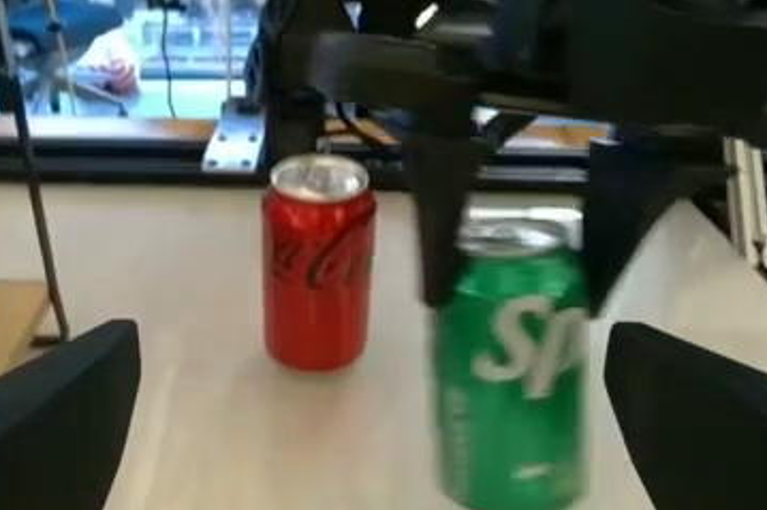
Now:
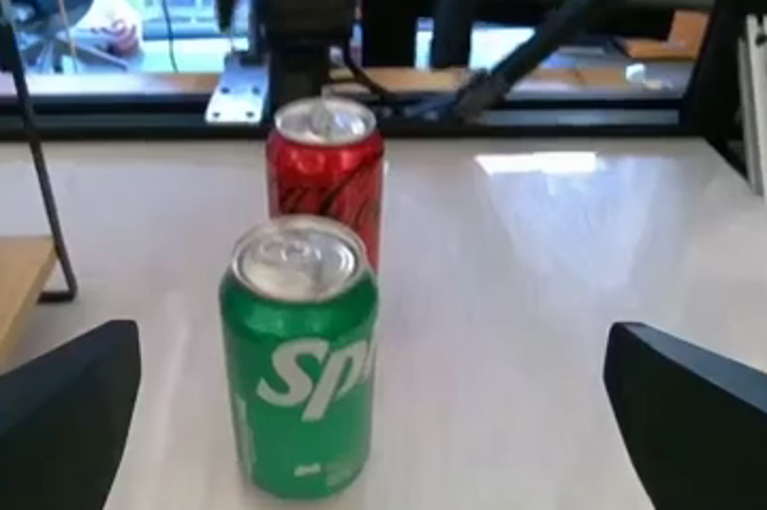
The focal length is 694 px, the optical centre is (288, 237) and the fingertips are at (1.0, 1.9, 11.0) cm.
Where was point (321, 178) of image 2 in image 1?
[315, 234]
